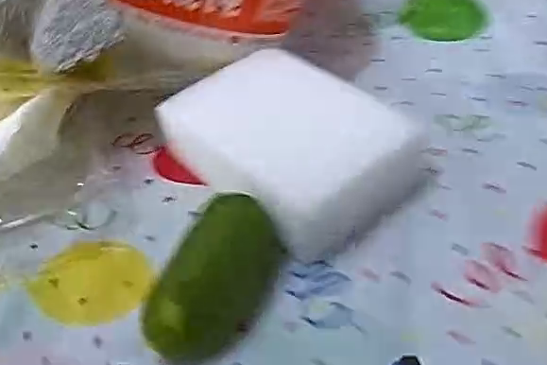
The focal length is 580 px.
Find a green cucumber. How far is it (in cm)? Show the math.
Pixel: (209, 293)
Opposite edges: (166, 359), (263, 210)
Size in the image = sqrt((263 - 166)**2 + (359 - 210)**2) = 178 px
Actual size ~ 6.3 cm
Distance from the camera = focal length * actual size / size in the image = 580 * 6.3 / 178 = 20.5 cm
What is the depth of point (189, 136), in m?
0.242
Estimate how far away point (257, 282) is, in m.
0.207
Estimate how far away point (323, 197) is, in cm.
20.4
